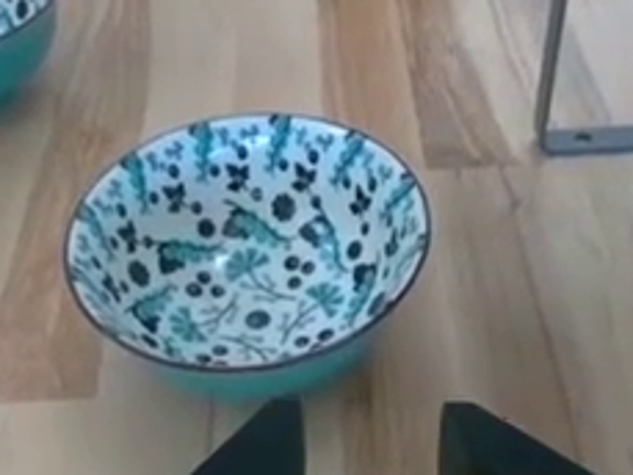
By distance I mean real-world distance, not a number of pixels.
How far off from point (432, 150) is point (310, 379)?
167 mm

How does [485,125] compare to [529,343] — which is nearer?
[529,343]

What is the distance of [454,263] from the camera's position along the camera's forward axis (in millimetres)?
355

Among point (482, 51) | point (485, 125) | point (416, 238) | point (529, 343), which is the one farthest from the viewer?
point (482, 51)

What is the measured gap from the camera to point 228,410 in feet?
1.01

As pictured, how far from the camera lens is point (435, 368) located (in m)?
0.32

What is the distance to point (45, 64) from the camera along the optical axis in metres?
0.48

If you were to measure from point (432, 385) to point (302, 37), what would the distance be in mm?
242

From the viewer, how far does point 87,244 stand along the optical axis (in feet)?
0.98

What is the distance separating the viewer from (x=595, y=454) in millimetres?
289

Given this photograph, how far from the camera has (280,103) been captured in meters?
0.44

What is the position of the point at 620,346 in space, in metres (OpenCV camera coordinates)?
(0.108, 0.039, 0.321)

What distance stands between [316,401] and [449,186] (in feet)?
0.41

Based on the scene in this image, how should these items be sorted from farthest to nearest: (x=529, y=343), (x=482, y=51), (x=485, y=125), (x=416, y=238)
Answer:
(x=482, y=51) > (x=485, y=125) > (x=529, y=343) > (x=416, y=238)

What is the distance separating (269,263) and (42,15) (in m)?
0.17

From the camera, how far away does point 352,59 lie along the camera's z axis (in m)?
0.47

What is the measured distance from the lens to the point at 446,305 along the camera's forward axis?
0.34 m

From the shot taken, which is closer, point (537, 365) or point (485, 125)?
point (537, 365)

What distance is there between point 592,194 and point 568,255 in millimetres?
39

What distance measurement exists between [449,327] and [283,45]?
0.700 ft

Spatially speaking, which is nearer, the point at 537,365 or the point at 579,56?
the point at 537,365

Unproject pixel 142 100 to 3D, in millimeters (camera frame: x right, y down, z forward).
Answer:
(-88, -68, 454)

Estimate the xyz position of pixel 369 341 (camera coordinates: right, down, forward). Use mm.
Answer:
(16, 32, 273)
